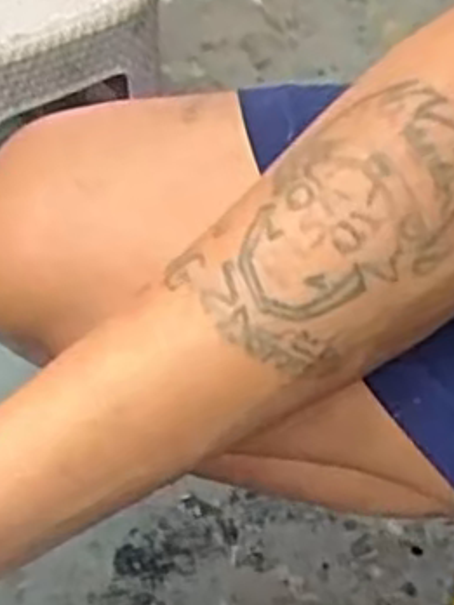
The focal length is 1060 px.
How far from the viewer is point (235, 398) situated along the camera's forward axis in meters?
0.32

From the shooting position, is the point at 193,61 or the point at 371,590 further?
the point at 193,61

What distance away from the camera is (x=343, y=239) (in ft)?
1.02

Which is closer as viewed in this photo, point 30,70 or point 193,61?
point 30,70

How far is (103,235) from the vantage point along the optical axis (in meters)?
0.38

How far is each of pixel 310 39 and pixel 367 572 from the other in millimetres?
553

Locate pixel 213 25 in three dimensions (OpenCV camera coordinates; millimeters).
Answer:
(-13, -258, 985)

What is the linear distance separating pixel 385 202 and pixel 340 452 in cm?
12.1

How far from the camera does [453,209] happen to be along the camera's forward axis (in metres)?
0.31

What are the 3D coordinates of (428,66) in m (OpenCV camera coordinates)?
(0.059, -0.069, 0.312)

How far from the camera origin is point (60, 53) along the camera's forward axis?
66.3 centimetres

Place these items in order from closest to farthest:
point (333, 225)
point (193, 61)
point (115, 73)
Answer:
1. point (333, 225)
2. point (115, 73)
3. point (193, 61)

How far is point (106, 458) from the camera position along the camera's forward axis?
0.32 meters

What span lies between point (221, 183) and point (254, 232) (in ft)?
0.22

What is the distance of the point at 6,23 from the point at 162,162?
32.2 centimetres

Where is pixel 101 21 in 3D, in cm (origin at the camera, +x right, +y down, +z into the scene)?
(-8.1, -18.1, 67.7)

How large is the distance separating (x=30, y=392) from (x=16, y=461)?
0.02m

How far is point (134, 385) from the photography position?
315 mm

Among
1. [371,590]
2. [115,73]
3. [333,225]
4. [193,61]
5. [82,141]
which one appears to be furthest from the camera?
[193,61]

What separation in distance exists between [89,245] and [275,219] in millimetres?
92

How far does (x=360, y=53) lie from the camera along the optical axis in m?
1.02

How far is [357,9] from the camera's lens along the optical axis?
41.55 inches

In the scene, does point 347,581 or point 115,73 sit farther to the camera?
point 115,73
